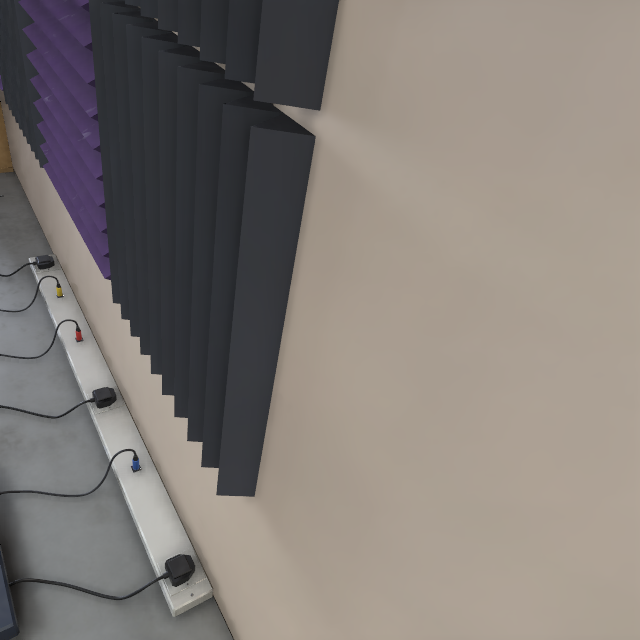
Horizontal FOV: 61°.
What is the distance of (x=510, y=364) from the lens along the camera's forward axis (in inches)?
12.58

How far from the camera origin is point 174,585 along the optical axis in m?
1.001

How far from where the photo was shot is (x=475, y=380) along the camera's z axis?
0.346 m

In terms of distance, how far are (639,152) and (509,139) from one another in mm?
68

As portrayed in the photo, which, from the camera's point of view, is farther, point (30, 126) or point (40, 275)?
point (40, 275)

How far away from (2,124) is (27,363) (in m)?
1.160

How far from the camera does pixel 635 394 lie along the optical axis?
261 millimetres

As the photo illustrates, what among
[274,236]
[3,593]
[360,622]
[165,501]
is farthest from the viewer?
[165,501]

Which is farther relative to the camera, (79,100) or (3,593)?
(3,593)

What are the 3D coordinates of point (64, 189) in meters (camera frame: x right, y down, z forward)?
(-0.578, -0.295, 1.218)

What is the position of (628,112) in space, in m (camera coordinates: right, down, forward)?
(0.134, -0.090, 0.234)

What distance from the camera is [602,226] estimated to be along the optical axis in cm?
25.5

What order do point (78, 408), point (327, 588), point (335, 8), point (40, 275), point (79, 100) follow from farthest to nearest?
point (40, 275) → point (78, 408) → point (79, 100) → point (327, 588) → point (335, 8)

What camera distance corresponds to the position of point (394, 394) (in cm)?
42.1

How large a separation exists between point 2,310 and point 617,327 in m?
1.654

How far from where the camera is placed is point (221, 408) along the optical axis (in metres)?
0.682

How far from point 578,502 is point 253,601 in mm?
691

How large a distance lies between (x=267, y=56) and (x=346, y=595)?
0.520m

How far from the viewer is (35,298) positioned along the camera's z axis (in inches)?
60.85

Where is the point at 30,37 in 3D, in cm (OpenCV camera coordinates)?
(-58.1, -56.7, 108.1)

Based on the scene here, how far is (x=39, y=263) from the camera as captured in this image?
5.425ft

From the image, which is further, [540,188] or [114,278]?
[114,278]

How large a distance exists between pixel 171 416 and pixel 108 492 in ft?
1.000
